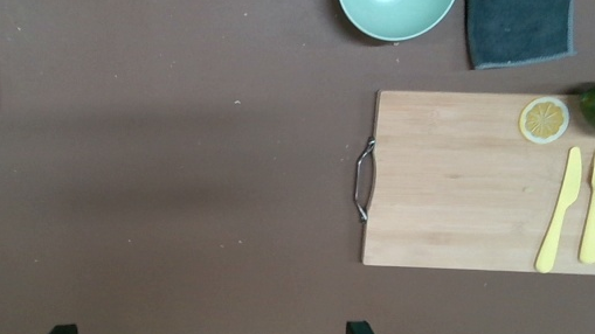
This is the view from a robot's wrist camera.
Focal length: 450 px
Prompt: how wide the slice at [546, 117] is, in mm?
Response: 59 millimetres

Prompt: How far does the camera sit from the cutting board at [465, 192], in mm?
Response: 587 millimetres

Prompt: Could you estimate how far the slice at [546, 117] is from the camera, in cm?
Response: 55 centimetres

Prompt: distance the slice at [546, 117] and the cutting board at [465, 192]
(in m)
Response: 0.13 metres

